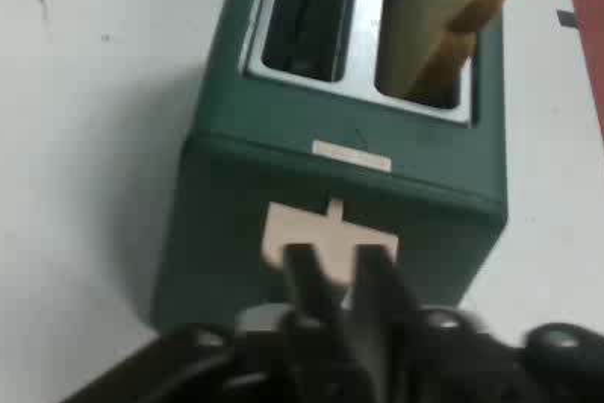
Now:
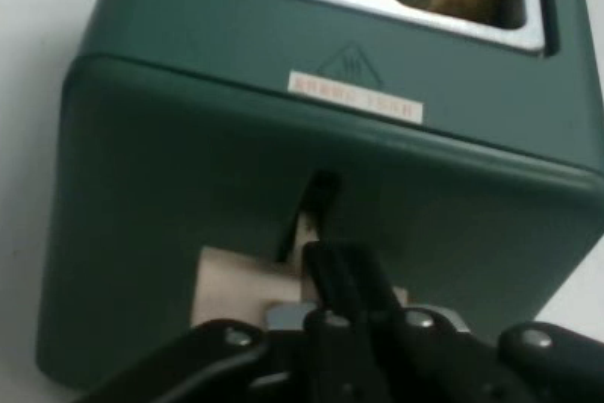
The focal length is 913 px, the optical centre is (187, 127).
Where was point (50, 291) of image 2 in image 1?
[164, 270]
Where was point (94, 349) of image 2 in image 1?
[190, 308]
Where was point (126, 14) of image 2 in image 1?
[217, 106]
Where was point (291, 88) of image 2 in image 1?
[314, 151]
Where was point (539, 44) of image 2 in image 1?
[467, 119]
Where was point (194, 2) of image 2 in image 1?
[256, 97]
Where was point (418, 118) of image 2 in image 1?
[388, 168]
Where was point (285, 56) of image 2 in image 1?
[311, 131]
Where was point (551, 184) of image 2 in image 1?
[465, 206]
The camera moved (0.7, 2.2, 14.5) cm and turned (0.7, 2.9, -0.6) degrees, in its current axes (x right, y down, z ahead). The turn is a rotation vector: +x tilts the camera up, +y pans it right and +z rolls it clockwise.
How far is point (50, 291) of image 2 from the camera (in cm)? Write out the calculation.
Same point in image 1: (164, 270)
Lens distortion: small
With the camera's turn undone = (164, 270) rotated by (-0.7, -2.9, 0.6) degrees = (116, 281)
Parallax in x = 116 - 50 = 66 px
Pixels from centre = 116 - 187 = -71 px
Depth = (focal length * move right - pixels from centre * move ahead) / parallax = (913 * 0.7 - (-71) * 14.5) / 66 = (639.1 - (-1029.5)) / 66 = 1668.6 / 66 = 25.3 cm
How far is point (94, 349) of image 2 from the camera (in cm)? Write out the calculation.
Same point in image 1: (190, 308)
Lens distortion: small
With the camera's turn undone = (190, 308) rotated by (-0.7, -2.9, 0.6) degrees = (142, 320)
Parallax in x = 142 - 94 = 48 px
Pixels from centre = 142 - 187 = -45 px
Depth = (focal length * move right - pixels from centre * move ahead) / parallax = (913 * 0.7 - (-45) * 14.5) / 48 = (639.1 - (-652.5)) / 48 = 1291.6 / 48 = 26.9 cm
